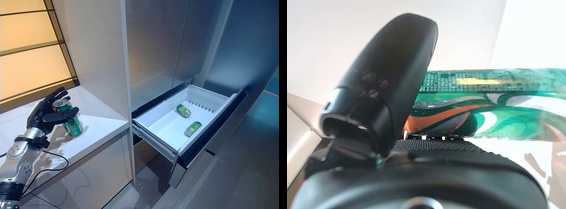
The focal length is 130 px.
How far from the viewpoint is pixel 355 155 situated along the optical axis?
5.2 centimetres

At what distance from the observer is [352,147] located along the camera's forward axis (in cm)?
5.3
